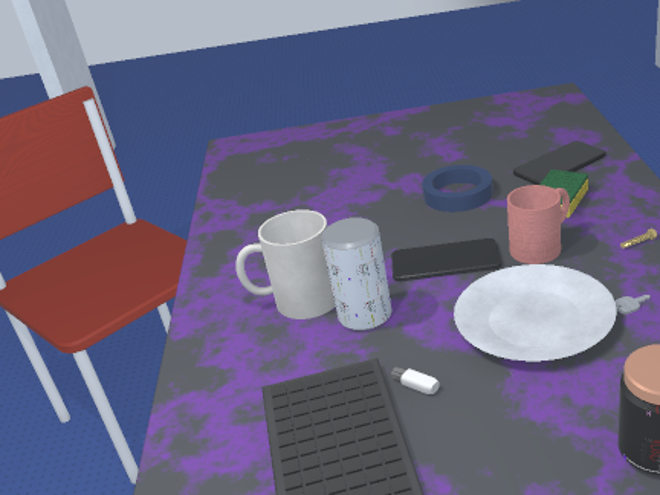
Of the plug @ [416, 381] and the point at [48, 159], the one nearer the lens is the plug @ [416, 381].
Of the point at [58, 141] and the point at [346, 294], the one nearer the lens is the point at [346, 294].
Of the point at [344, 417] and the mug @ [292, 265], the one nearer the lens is the point at [344, 417].
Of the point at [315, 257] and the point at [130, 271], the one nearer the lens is the point at [315, 257].
